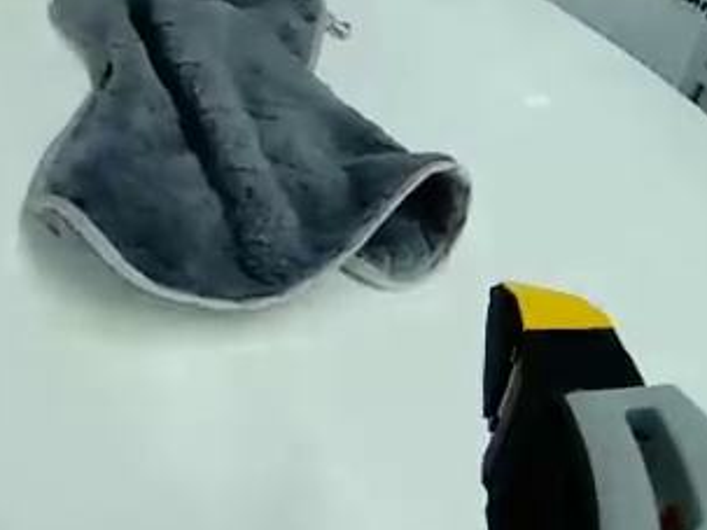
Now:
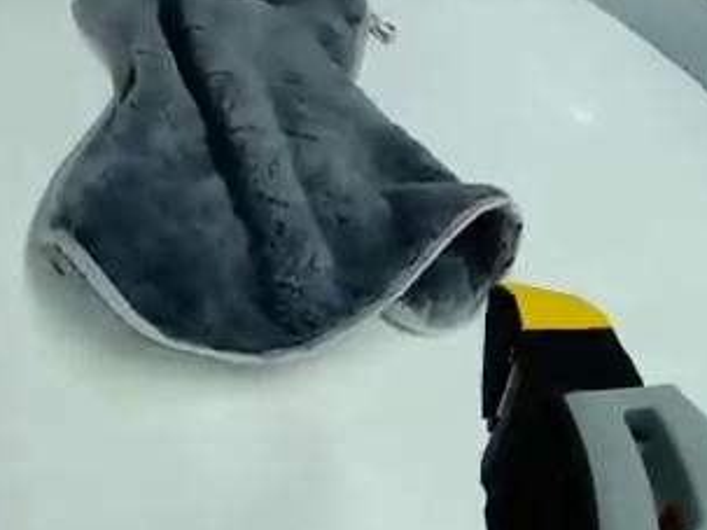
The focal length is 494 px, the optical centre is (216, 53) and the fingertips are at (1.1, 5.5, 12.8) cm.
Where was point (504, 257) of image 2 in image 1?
[456, 218]
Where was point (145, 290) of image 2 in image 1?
[133, 251]
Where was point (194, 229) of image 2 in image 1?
[173, 197]
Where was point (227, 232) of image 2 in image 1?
[203, 200]
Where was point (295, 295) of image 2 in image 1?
[265, 250]
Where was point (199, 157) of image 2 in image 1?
[173, 137]
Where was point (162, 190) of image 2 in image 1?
[142, 164]
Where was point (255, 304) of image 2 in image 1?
[232, 261]
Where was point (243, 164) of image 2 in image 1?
[214, 141]
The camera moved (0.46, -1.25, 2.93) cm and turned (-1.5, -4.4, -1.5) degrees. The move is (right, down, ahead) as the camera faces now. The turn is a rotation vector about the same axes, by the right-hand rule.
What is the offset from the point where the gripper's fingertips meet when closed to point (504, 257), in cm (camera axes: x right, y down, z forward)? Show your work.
Same point in image 1: (456, 218)
Lens distortion: too large to triangulate
Depth by eye ≈ 19.3 cm
Right of the camera ≈ 13.8 cm
Down from the camera ≈ 9.8 cm
From the fingertips = (right, down, depth) - fingertips = (13.8, 9.8, 19.3) - (1.1, 5.5, 12.8) = (12.7, 4.3, 6.5) cm
Would closing now pinch that exact spot? no
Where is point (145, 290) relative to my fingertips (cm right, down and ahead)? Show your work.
Same point in image 1: (133, 251)
Lens distortion: too large to triangulate
Depth by eye ≈ 16.4 cm
Right of the camera ≈ -2.6 cm
Down from the camera ≈ 8.7 cm
From the fingertips = (right, down, depth) - fingertips = (-2.6, 8.7, 16.4) - (1.1, 5.5, 12.8) = (-3.7, 3.2, 3.6) cm
Would closing now pinch that exact spot? no
